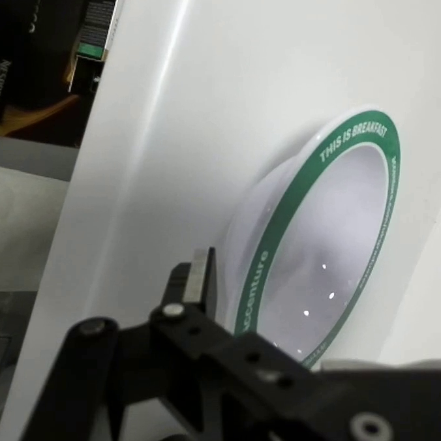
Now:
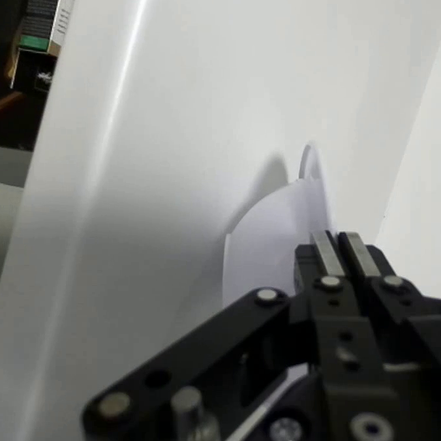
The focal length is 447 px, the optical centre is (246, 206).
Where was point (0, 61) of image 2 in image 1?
[59, 68]
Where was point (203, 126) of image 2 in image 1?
[231, 147]
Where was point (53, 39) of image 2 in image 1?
[106, 48]
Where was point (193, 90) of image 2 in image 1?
[221, 115]
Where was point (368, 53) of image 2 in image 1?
[420, 61]
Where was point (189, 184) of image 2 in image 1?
[215, 202]
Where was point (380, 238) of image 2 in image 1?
[428, 244]
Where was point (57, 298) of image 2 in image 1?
[85, 305]
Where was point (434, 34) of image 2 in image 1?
out of view
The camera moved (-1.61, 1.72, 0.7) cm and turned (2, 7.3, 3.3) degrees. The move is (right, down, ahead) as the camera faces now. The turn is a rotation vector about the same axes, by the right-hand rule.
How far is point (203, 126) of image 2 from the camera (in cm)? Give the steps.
Match in image 1: (231, 147)
Lens distortion: small
With the camera's turn undone = (231, 147) rotated by (-2, -7.3, -3.3) degrees = (171, 165)
Parallax in y = 165 - 126 = 39 px
Pixels from centre = 165 - 206 = -41 px
Depth = (focal length × move down - pixels from centre × move ahead) / parallax = (447 × 1.72 - (-41) × 0.7) / 39 = (768.84 - (-28.7)) / 39 = 797.54 / 39 = 20.4 cm
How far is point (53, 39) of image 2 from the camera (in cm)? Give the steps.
Match in image 1: (106, 48)
Lens distortion: small
With the camera's turn undone = (106, 48) rotated by (-2, -7.3, -3.3) degrees = (34, 68)
Parallax in y = 68 - 39 = 29 px
Pixels from centre = 68 - 206 = -138 px
Depth = (focal length × move down - pixels from centre × move ahead) / parallax = (447 × 1.72 - (-138) × 0.7) / 29 = (768.84 - (-96.6)) / 29 = 865.44 / 29 = 29.8 cm
